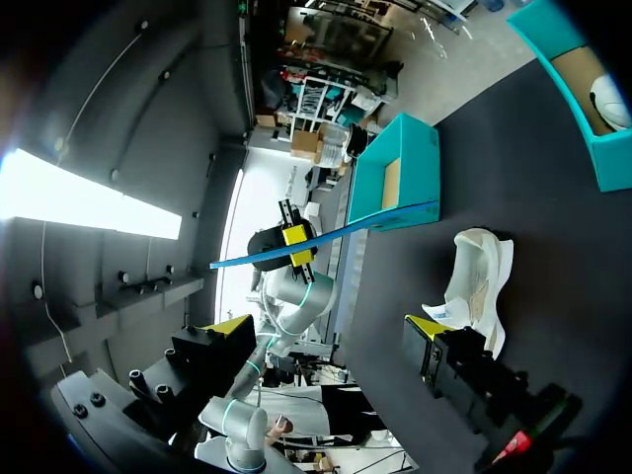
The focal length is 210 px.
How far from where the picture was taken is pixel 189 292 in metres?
3.555

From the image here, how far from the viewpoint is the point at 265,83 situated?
2391mm

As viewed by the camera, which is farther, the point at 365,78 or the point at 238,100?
the point at 238,100

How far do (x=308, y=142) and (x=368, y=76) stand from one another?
1461 mm

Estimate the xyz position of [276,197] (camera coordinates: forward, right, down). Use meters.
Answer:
(4.722, -1.275, -1.095)

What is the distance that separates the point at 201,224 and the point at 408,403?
523.3cm

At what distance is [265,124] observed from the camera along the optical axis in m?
4.330

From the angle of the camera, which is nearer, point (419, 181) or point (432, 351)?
point (432, 351)

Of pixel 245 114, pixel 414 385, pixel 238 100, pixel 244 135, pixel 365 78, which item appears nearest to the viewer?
pixel 414 385

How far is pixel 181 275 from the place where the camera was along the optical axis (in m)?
3.774

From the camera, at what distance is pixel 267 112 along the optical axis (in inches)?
153.23

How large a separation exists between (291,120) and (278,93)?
4.332ft

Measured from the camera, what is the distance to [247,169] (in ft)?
15.219

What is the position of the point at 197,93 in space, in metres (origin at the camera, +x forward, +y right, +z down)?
(2.487, -2.436, -2.771)

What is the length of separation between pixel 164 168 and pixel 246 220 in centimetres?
237.7

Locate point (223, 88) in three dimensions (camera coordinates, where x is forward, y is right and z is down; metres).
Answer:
(2.687, -1.983, -2.892)

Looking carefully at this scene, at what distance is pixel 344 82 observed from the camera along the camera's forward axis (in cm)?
254.2

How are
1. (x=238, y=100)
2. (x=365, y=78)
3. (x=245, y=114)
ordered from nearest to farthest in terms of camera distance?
1. (x=365, y=78)
2. (x=238, y=100)
3. (x=245, y=114)

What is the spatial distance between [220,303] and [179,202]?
255.2cm

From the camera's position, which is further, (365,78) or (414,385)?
(365,78)

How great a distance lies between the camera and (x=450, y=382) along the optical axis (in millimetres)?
52

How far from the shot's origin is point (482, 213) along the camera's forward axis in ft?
1.158

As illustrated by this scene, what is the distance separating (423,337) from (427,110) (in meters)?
2.452
